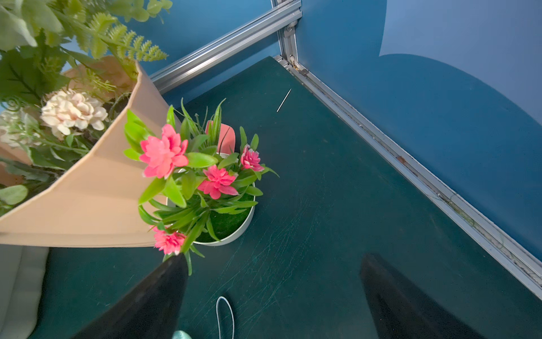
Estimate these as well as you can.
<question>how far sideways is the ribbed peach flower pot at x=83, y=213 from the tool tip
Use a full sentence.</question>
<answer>Taken left-right from the claw, the ribbed peach flower pot at x=83, y=213 is located 16.4 cm to the left.</answer>
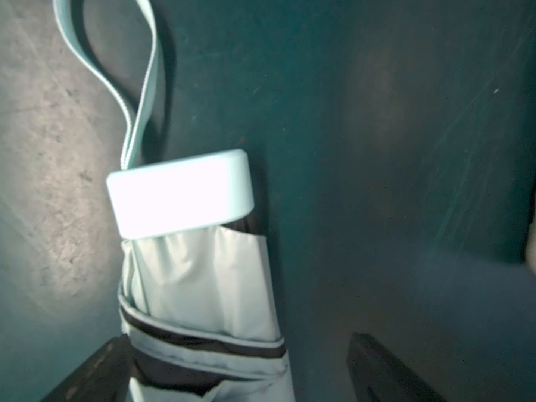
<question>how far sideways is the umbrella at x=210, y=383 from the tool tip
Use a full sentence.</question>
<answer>Taken left-right from the claw, the umbrella at x=210, y=383 is located 1.1 cm to the left.</answer>
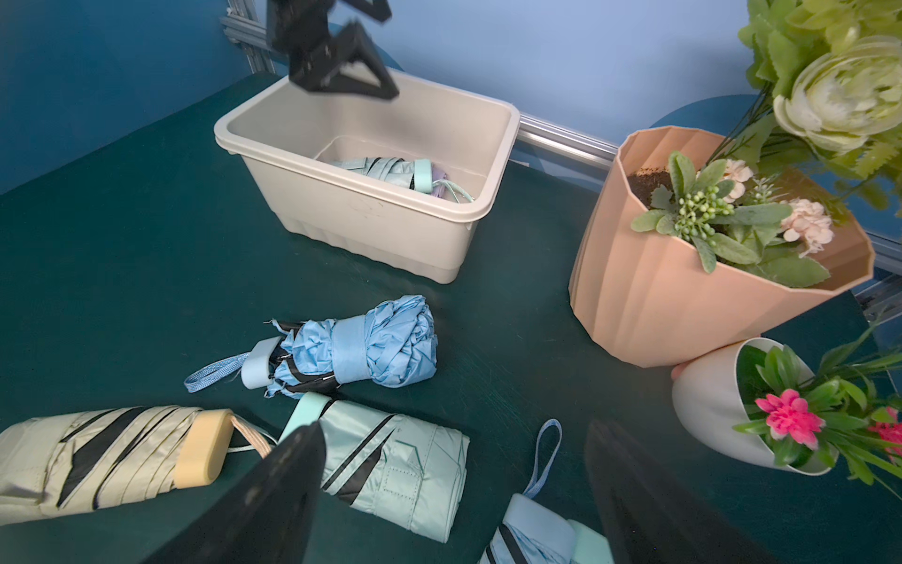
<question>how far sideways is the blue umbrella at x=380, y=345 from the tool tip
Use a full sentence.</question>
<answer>Taken left-right from the claw, the blue umbrella at x=380, y=345 is located 6.7 cm to the left.</answer>
